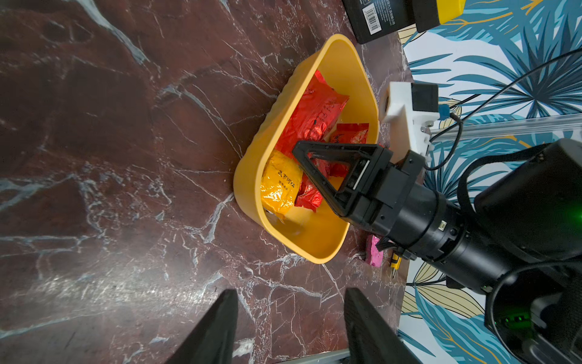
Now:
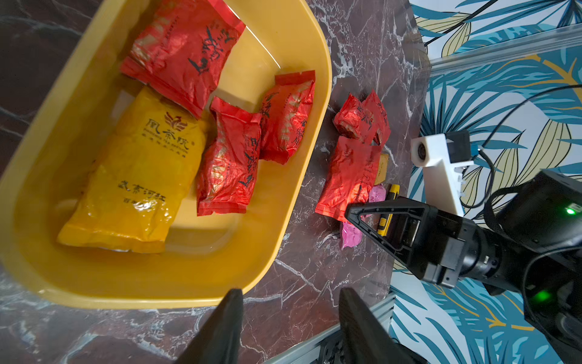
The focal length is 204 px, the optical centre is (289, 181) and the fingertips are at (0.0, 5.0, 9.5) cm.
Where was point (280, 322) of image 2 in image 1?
[317, 322]
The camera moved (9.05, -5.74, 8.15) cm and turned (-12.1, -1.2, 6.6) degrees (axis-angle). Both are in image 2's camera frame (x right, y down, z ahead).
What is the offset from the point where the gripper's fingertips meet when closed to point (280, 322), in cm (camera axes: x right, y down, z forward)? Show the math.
In image 1: (317, 322)
Lens distortion: small
Corrected for the turn = (317, 322) rotated by (12.1, 1.2, -6.6) degrees = (330, 262)
Shift in y = 262 − 322 = -60 px
Pixels from centre = 262 − 181 = 81 px
Depth = (focal length × move down − pixels from centre × move ahead) / shift = (204 × (-5.74) − 81 × 8.15) / (-60) = (-1170.96 − 660.15) / (-60) = -1831.11 / (-60) = 30.5 cm
Right of the camera ≈ -1.4 cm
Down from the camera ≈ 19.8 cm
Offset = (right, down, depth) − fingertips = (-1.4, 19.8, 30.5) − (0.0, 5.0, 9.5) = (-1.4, 14.8, 21.0) cm
Between the fingers? no
